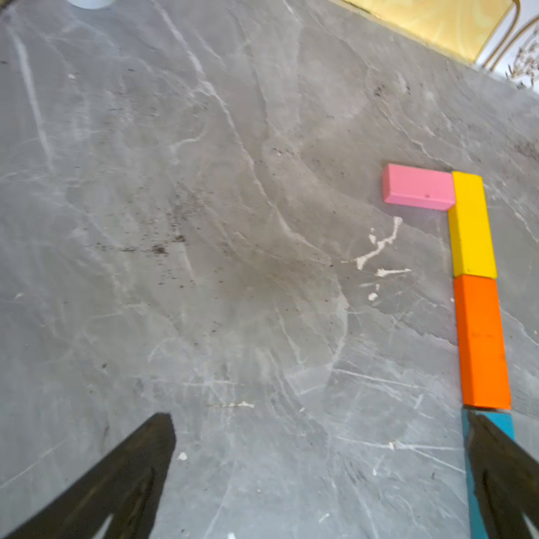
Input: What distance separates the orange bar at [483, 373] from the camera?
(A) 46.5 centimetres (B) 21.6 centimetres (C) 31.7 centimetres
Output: B
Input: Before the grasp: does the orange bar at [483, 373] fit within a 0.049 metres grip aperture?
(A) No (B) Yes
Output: B
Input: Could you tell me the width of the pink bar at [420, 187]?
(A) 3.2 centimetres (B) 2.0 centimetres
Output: A
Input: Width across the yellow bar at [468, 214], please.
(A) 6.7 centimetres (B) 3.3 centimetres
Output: B
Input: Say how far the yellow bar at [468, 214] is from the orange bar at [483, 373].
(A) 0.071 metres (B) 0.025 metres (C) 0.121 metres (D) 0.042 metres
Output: C
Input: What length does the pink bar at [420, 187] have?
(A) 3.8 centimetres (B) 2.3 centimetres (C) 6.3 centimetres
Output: C
